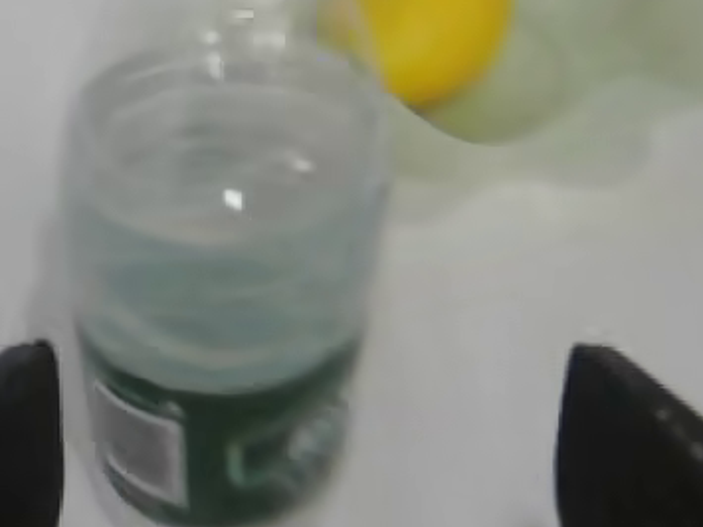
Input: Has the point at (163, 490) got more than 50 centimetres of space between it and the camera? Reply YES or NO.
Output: NO
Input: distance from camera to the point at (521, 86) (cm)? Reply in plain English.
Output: About 34.1 centimetres from the camera.
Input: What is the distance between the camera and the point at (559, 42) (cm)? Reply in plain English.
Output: Estimated at 36.1 centimetres.
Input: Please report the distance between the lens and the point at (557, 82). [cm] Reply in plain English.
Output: Roughly 34.4 centimetres from the viewpoint.
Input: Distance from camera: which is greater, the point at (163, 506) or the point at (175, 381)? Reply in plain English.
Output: Looks like the point at (163, 506).
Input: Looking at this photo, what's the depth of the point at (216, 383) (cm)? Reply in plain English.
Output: It's 17.1 centimetres away.
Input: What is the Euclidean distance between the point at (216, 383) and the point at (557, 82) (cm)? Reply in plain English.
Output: I get 21.5 centimetres.
